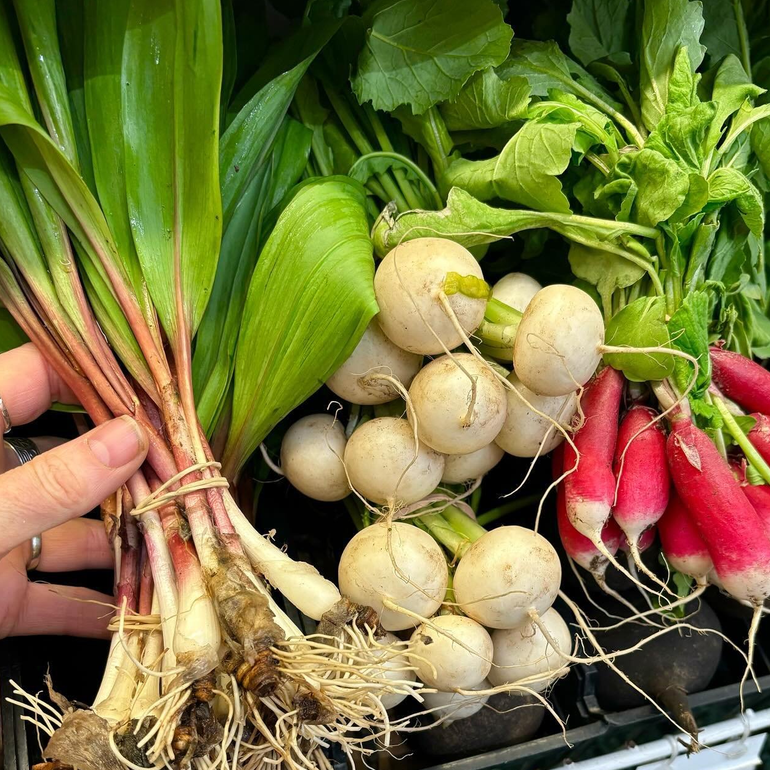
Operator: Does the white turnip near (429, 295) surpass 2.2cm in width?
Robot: Yep.
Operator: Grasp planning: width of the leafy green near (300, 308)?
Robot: The breadth of the leafy green near (300, 308) is about 5.1cm.
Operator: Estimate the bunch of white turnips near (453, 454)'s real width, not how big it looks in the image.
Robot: The span of the bunch of white turnips near (453, 454) from edge to edge is 11.6cm.
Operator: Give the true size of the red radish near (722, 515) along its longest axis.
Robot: In real life, the red radish near (722, 515) is about 8.9cm long.
